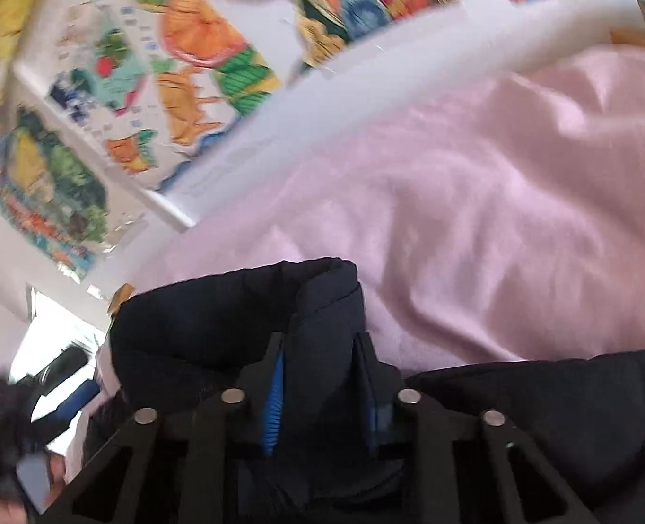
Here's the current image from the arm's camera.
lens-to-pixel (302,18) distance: 223 millimeters
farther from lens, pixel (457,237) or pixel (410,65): Pixel (410,65)
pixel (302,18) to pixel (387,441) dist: 339 millimeters
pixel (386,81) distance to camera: 274 millimeters
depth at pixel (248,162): 366 millimeters
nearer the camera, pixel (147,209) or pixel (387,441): Pixel (387,441)
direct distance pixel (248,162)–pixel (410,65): 238 millimeters
